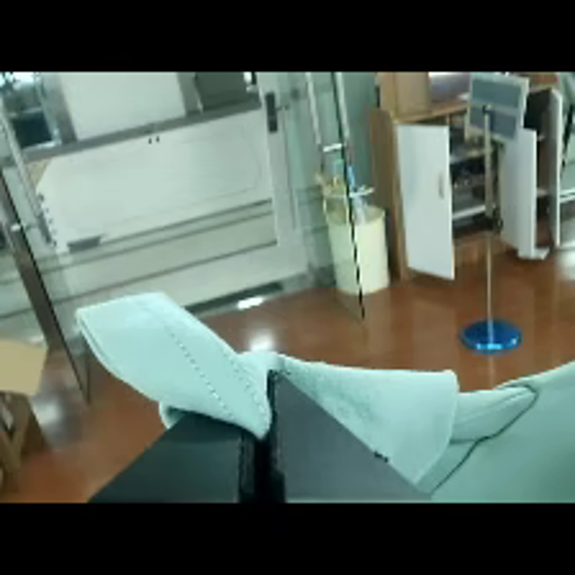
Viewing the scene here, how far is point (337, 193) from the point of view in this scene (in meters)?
2.525

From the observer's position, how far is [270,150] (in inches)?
96.26
